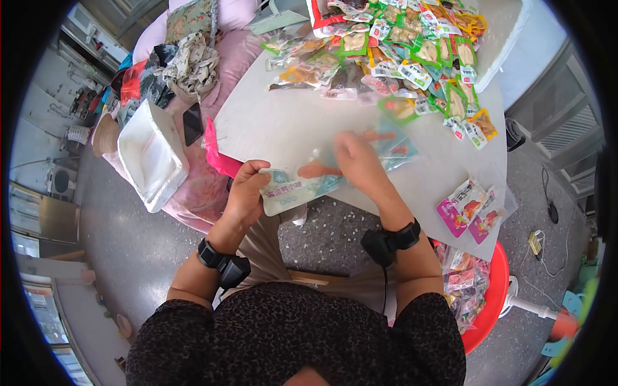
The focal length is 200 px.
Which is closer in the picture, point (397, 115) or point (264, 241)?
point (397, 115)

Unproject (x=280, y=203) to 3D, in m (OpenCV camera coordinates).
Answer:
(-0.047, 0.016, 0.313)

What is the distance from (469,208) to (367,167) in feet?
0.862

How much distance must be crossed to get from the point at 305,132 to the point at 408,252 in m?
0.321

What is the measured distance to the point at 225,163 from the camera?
454 millimetres

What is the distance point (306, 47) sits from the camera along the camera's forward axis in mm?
437

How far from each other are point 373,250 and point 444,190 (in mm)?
210

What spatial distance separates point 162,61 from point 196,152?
0.623 metres

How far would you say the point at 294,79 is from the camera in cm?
41.9

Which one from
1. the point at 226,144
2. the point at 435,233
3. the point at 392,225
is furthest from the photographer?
the point at 226,144

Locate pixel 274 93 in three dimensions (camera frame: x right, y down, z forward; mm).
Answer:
(-92, -257, 459)

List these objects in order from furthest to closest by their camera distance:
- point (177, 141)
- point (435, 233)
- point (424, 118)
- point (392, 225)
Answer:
point (177, 141), point (424, 118), point (435, 233), point (392, 225)

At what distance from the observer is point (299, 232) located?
0.853 m

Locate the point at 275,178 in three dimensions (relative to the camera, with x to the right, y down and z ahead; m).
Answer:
(-0.057, -0.023, 0.317)

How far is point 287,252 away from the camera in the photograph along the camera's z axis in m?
0.837

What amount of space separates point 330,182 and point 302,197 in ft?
0.170

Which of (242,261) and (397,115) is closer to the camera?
(242,261)

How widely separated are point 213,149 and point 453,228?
0.584m

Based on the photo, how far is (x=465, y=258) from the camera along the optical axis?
0.562 m

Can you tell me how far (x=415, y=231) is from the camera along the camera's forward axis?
0.276 meters

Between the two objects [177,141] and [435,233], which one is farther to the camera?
[177,141]

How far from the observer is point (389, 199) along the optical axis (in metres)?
0.269

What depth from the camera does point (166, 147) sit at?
1.522 feet
